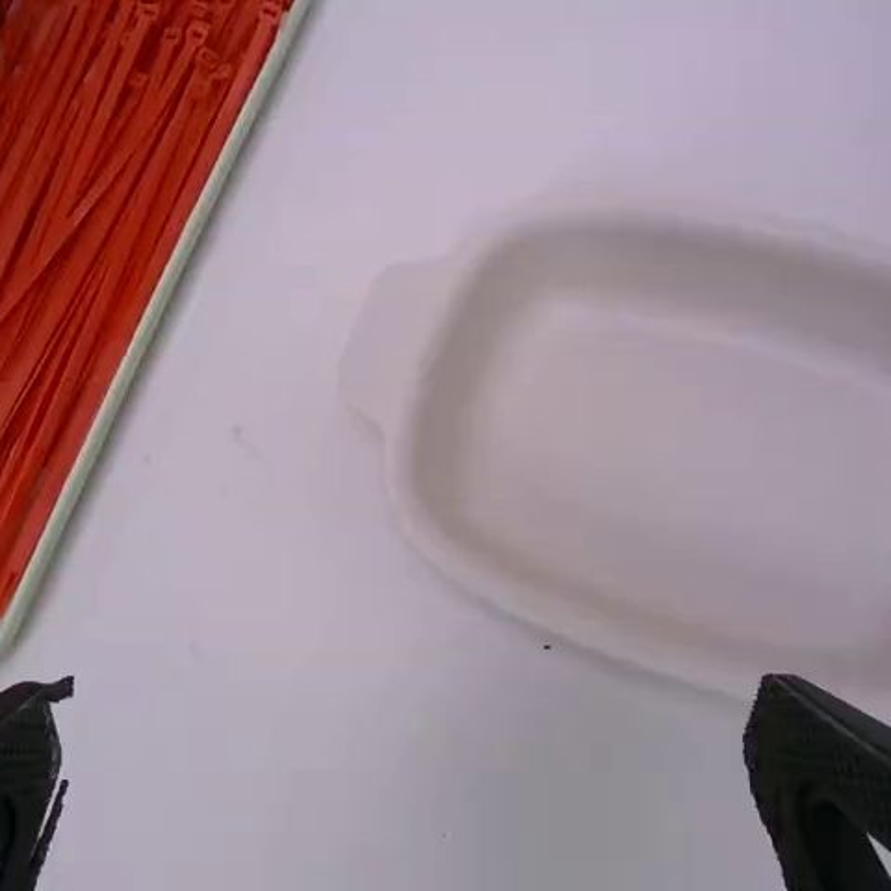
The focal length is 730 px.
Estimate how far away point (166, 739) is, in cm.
26.4
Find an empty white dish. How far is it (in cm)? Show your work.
Position in the image: (697, 448)
Opposite edges: (668, 221), (668, 672)
Size in the image = 672 - 221 = 451 px
Physical size ≈ 14.6 cm
Depth = focal length · physical size / size in the image = 730 · 14.6 / 451 = 23.6 cm
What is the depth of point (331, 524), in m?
0.28
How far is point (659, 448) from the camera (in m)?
0.26
